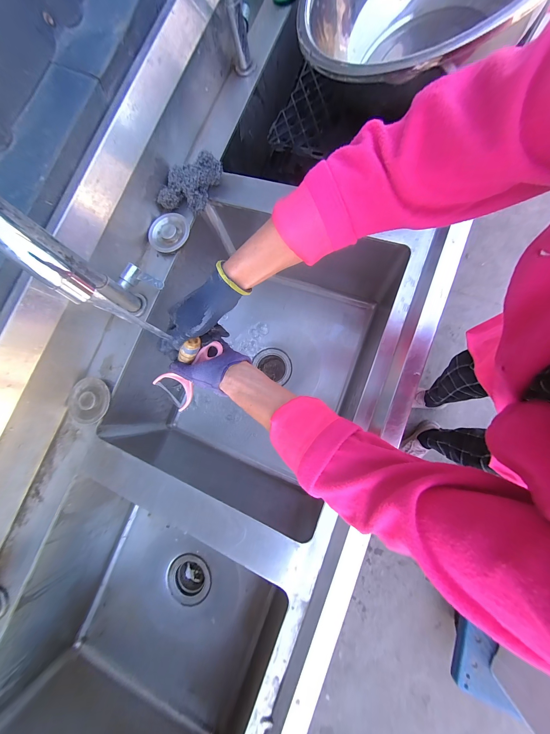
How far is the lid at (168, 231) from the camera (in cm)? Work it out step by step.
Edges: (147, 233), (189, 233)
Actual size ≈ 8.3 cm
Apparent size = 189 − 147 = 42 px
Focal length ≈ 250 px
Depth = focal length × actual size / apparent size = 250 × 8.3 / 42 = 49.4 cm
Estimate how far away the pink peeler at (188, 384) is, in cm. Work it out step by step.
Edges: (220, 342), (172, 400)
Actual size ≈ 12.0 cm
Apparent size = √((220 − 172)² + (400 − 342)²) = 75 px
Depth = focal length × actual size / apparent size = 250 × 12.0 / 75 = 40.0 cm
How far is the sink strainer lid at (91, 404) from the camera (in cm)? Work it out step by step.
Edges: (89, 376), (89, 425)
Actual size ≈ 9.1 cm
Apparent size = 425 − 376 = 49 px
Depth = focal length × actual size / apparent size = 250 × 9.1 / 49 = 46.4 cm
